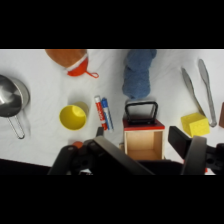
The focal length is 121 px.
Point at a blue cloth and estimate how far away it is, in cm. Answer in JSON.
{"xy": [138, 72], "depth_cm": 33.4}
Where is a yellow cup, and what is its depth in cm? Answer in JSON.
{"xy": [73, 116], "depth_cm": 42.2}
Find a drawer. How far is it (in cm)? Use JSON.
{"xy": [143, 141], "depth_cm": 45.4}
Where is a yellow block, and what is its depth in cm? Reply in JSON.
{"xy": [194, 123], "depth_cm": 38.1}
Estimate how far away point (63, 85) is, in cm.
40.4
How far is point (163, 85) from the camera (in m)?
0.396
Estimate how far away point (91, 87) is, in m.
0.403
